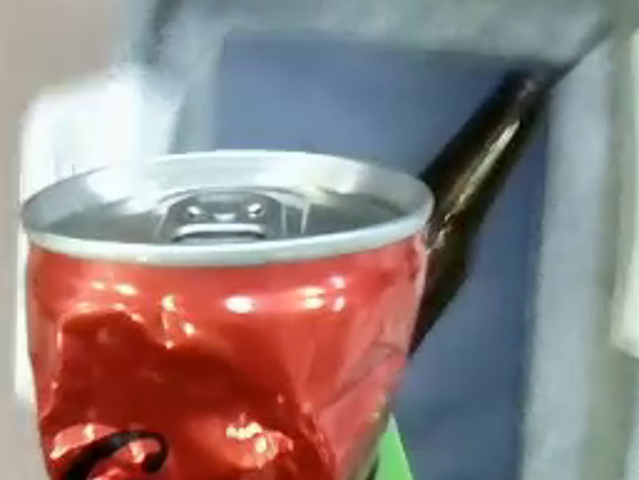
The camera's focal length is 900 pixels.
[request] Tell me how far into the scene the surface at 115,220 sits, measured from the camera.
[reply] 14.0 cm
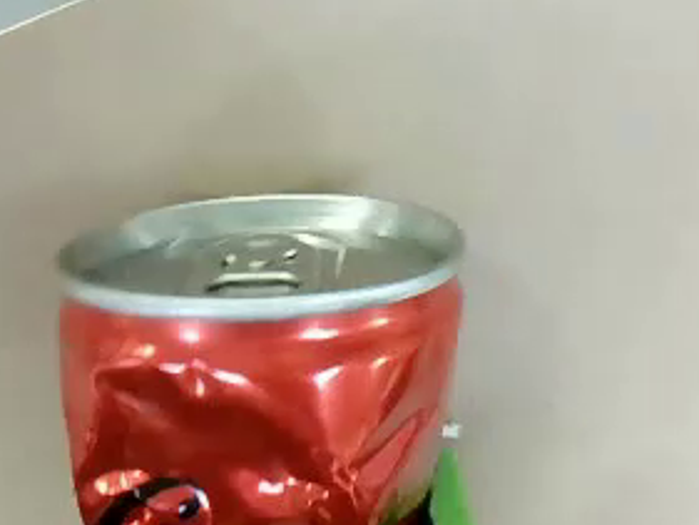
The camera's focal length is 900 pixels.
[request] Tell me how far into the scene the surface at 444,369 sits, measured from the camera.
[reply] 12.6 cm
